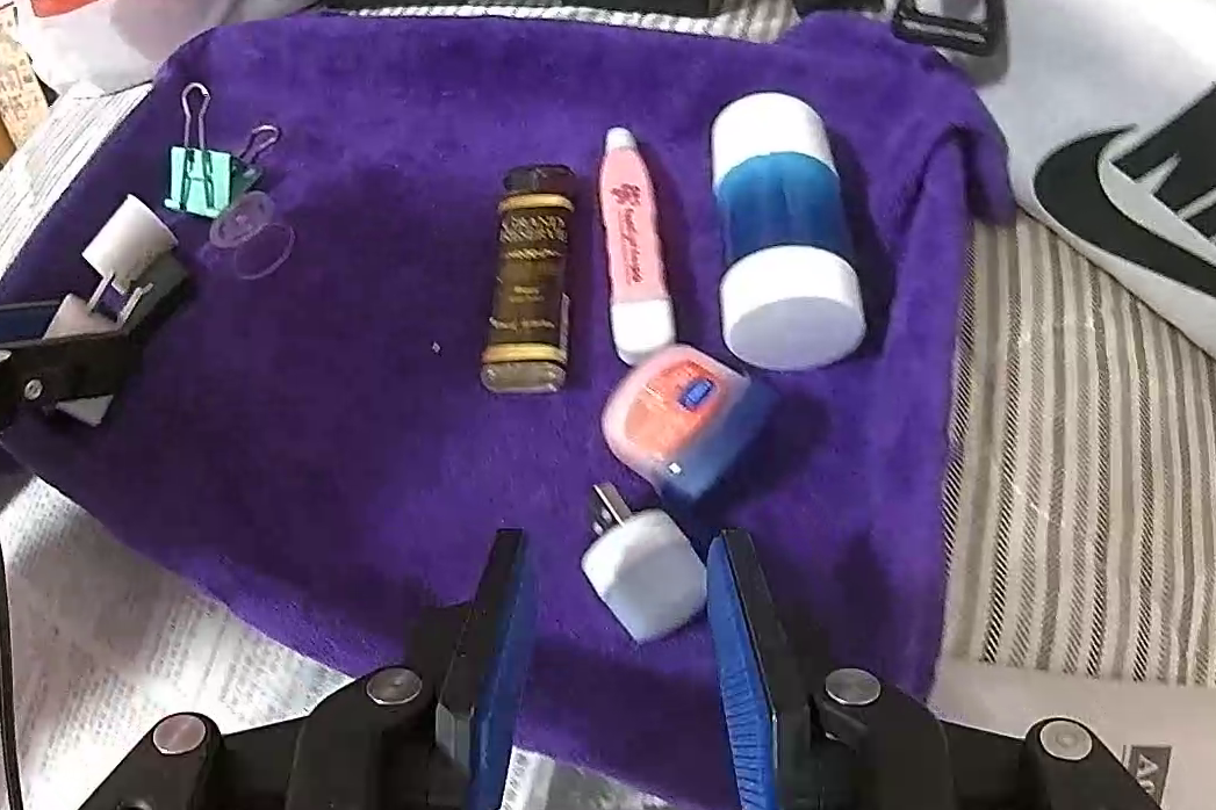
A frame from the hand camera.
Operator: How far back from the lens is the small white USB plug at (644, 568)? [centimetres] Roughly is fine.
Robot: 15 centimetres.
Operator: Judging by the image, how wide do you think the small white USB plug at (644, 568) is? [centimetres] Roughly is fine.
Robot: 2 centimetres.
